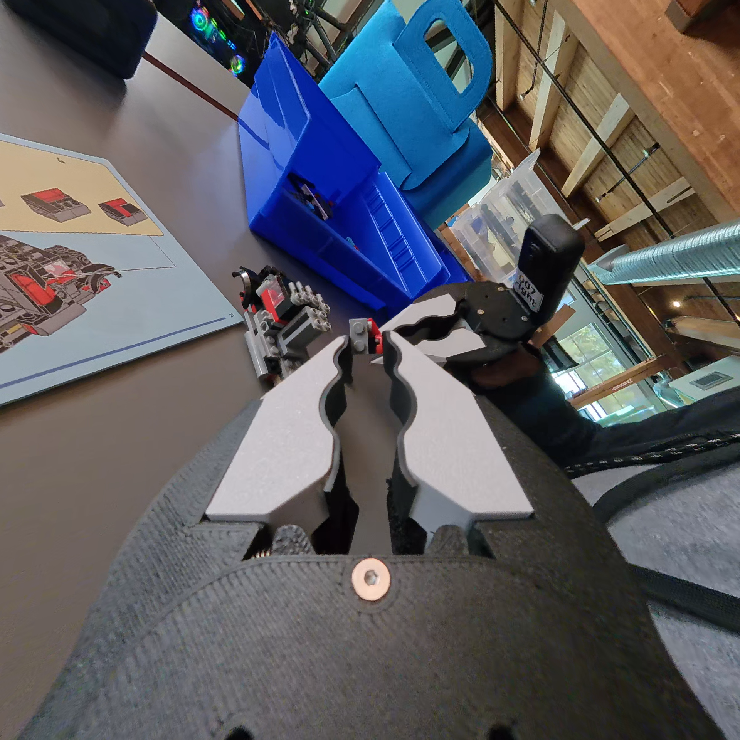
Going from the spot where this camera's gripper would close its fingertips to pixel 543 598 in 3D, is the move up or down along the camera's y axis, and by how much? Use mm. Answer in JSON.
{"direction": "down", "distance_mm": 51}

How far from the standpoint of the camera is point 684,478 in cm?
23.8

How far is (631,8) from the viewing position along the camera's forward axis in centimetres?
261.1

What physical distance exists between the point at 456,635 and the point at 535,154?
1.97m

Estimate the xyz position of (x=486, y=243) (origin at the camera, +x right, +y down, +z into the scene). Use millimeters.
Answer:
(622, -675, 1661)

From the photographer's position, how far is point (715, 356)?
16.359 ft

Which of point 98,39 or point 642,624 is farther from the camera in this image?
point 98,39

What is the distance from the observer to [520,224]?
161.4 cm

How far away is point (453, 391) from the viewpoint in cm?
9.7

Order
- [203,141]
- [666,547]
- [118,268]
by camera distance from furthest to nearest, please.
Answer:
[203,141], [666,547], [118,268]

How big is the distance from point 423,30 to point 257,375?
0.66 metres

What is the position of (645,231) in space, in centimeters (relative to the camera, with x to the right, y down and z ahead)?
(439.0, -220.0, 494.2)

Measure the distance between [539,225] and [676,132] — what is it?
401.1 centimetres

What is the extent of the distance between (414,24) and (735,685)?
31.90 inches

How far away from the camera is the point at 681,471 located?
241mm

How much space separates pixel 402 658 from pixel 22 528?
11.4cm

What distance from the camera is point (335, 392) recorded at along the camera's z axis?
0.10 m

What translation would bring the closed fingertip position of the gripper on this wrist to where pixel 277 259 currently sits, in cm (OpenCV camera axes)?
(-8.7, -8.7, 13.9)

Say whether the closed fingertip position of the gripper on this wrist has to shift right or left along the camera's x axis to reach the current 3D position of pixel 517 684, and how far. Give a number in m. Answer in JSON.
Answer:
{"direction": "right", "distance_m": 0.019}

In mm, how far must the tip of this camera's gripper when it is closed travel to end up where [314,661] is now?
124

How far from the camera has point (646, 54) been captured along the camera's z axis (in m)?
2.64

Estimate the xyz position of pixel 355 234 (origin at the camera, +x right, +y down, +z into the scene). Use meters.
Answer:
(-0.023, -0.216, 0.494)

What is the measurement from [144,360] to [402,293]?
0.29 metres

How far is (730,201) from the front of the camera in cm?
265.2

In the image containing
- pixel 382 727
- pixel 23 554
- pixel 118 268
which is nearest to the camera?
pixel 382 727

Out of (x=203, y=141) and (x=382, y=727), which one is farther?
(x=203, y=141)

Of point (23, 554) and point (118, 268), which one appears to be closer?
point (23, 554)
